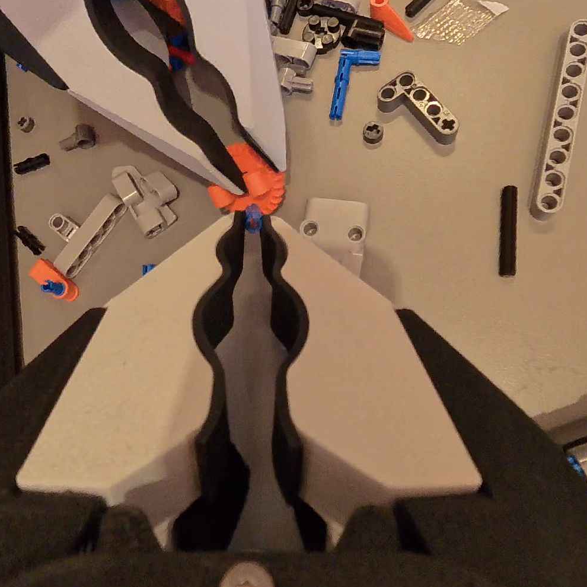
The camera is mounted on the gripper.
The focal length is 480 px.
[request] Now determine: the orange gear at (248, 181) or the surface at (163, 264), which is farther from the camera?
A: the surface at (163, 264)
B: the orange gear at (248, 181)
[reply] B
[request] Between the orange gear at (248, 181) and the surface at (190, 494), what's the distance?
A: 115mm
B: 69mm
C: 41mm
[reply] A
[request] Can you tell how far the surface at (190, 494) is from the camera?
A: 143mm
B: 38mm
C: 74mm
D: 276mm
[reply] C
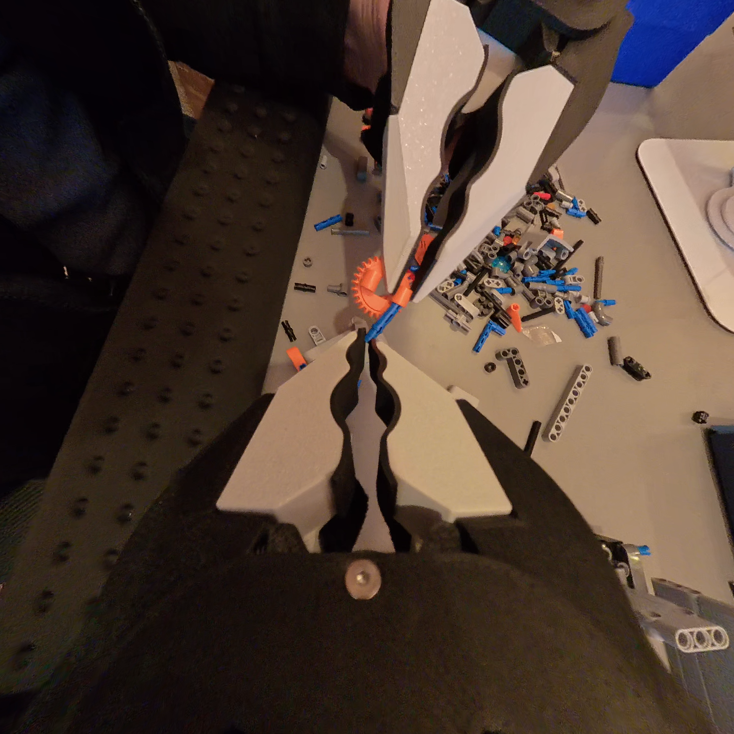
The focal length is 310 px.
[request] Between the black studded mat at (198, 318) and the surface at (646, 294), what's the distance?
A: 696mm
B: 2515mm
C: 366mm
D: 1323mm
[reply] C
[request] Can you tell how far the surface at (629, 591) is from the camera?
A: 94mm
B: 157mm
[reply] B
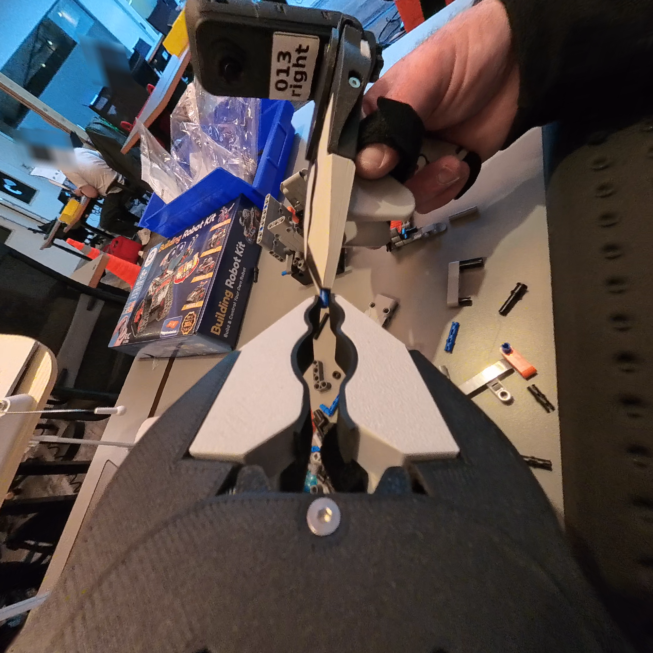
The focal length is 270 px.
[request] Between the surface at (144, 246) and the kit box at (187, 289), what's the distance?
A: 4122mm
B: 1920mm
[reply] A
[request] Can you tell how far the part-built grey assembly at (282, 226) is from the camera?
A: 269mm
B: 578mm
[reply] A
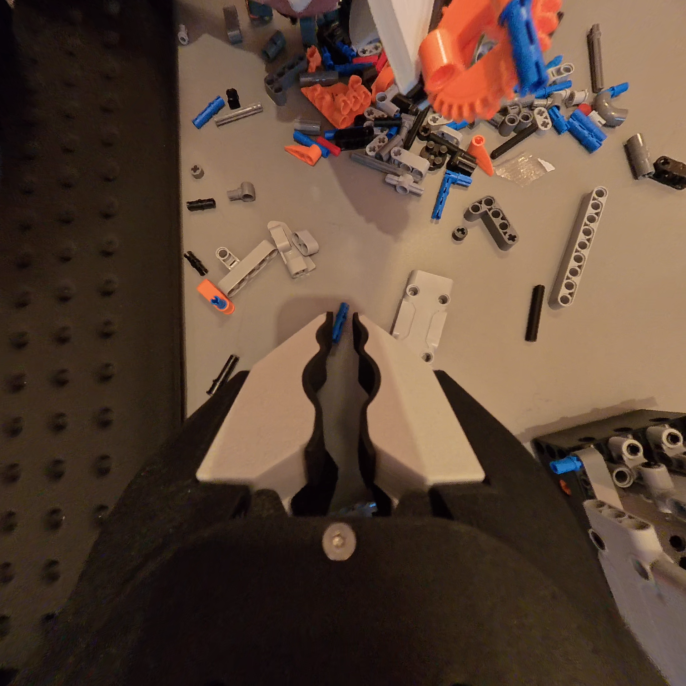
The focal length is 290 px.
[request] Between the table at (352, 230) and the grey assembled model at (631, 482), what's the distance?
A: 248mm
B: 170mm
[reply] B
[request] Can you tell how far the grey assembled model at (631, 482) is from the camera?
A: 37mm
B: 21mm
C: 112mm
D: 64mm
[reply] C
